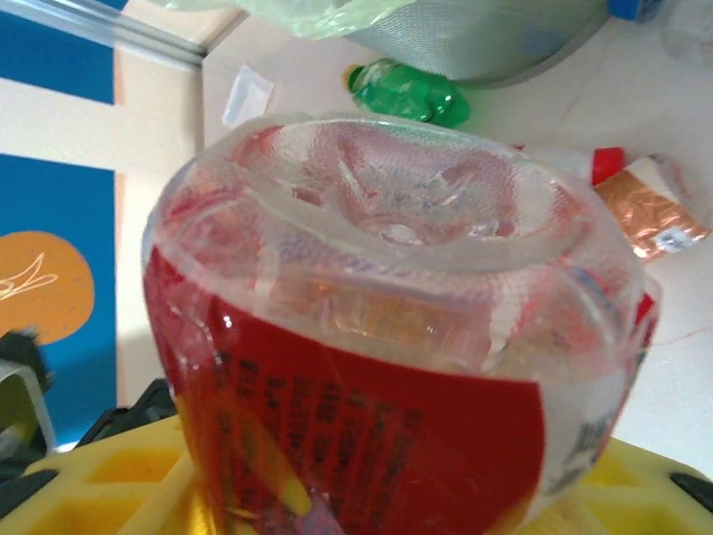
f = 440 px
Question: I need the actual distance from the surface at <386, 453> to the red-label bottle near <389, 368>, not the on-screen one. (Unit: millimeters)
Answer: 10 mm.

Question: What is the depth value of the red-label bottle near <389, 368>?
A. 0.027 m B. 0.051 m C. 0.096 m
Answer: B. 0.051 m

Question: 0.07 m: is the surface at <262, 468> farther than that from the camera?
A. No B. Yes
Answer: A. No

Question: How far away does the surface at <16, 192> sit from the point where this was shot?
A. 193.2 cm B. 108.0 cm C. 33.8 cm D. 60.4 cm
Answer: D. 60.4 cm

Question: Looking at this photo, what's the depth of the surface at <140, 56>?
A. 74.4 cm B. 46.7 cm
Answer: A. 74.4 cm

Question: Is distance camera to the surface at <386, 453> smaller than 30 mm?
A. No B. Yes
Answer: A. No

